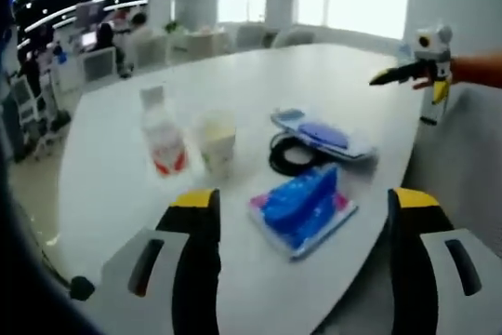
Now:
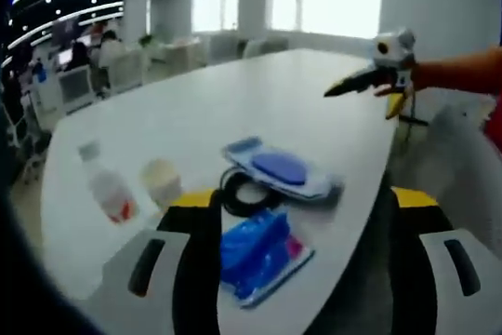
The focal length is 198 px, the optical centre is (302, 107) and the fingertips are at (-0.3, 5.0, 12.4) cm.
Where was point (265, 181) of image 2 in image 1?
[314, 143]
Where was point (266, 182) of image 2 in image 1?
[314, 144]
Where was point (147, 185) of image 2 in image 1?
[200, 141]
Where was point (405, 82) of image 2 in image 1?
[445, 73]
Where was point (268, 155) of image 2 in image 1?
[313, 124]
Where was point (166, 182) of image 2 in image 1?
[225, 137]
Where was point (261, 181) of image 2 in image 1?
[310, 143]
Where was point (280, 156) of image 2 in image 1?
[324, 125]
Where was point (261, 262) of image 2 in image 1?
[311, 215]
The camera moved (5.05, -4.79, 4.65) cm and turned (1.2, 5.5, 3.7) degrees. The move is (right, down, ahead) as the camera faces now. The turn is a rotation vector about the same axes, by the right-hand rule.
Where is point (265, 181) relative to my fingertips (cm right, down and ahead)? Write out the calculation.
Match in image 1: (314, 143)
Lens distortion: too large to triangulate
Depth: about 28.9 cm
Right of the camera: about -5.7 cm
Down from the camera: about 11.5 cm
From the fingertips = (right, down, depth) - fingertips = (-5.7, 11.5, 28.9) - (-0.3, 5.0, 12.4) = (-5.4, 6.5, 16.5) cm
Between the fingers? no
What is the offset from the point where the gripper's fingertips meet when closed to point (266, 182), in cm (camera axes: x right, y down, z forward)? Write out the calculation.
Match in image 1: (314, 144)
Lens distortion: too large to triangulate
Depth: about 28.9 cm
Right of the camera: about -5.6 cm
Down from the camera: about 11.7 cm
From the fingertips = (right, down, depth) - fingertips = (-5.6, 11.7, 28.9) - (-0.3, 5.0, 12.4) = (-5.3, 6.7, 16.5) cm
Between the fingers? no
